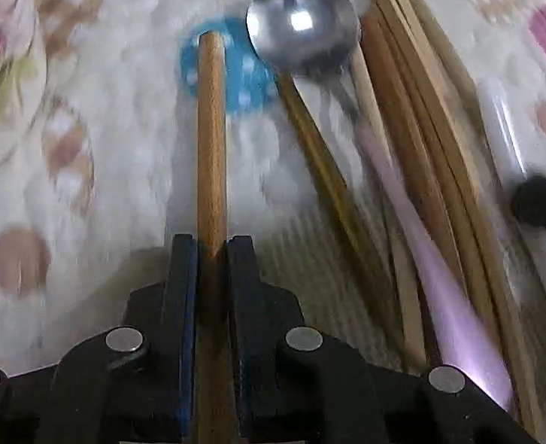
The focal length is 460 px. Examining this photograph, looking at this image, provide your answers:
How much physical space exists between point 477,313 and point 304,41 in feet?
0.35

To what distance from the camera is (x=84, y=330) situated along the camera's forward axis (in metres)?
0.12

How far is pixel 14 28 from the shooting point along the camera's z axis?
0.10 metres

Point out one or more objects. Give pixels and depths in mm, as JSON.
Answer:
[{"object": "single wooden chopstick", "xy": [212, 132], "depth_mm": 139}, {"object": "metal spoon", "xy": [302, 22], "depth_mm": 150}]

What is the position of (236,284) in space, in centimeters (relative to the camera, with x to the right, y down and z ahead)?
(-0.8, 1.4, 10.3)

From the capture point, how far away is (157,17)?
0.16 metres

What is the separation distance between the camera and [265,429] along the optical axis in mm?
75

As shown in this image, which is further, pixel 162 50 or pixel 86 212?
pixel 162 50

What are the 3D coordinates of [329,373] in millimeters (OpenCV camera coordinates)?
(10, 27, 79)

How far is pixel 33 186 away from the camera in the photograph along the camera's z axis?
129 millimetres

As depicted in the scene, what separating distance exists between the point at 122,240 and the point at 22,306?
1.40 inches

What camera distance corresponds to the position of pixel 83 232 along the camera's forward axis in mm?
127

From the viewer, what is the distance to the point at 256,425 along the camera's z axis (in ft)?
0.24

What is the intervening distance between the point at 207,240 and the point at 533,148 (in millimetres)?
131

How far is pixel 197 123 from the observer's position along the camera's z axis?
0.475 feet

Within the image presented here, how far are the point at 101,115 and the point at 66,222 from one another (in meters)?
0.04

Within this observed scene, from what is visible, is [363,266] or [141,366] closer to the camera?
[141,366]
